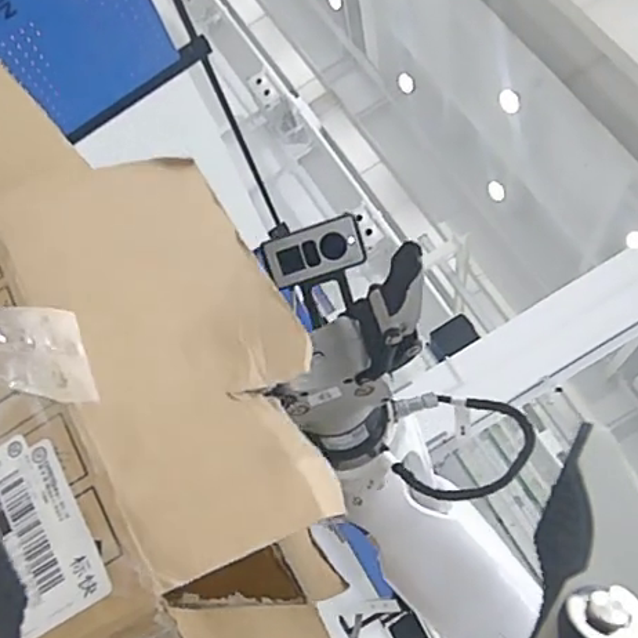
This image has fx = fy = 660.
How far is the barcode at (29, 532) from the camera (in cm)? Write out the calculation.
Physical size ~ 5.5 cm
Edge pixels: (8, 473), (51, 592)
Size in the image = sqrt((51 - 8)**2 + (592 - 473)**2) = 127 px
Distance = focal length * physical size / size in the image = 660 * 5.5 / 127 = 28.6 cm
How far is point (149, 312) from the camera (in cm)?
32.7
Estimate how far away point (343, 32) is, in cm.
727.3
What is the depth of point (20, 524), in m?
0.281
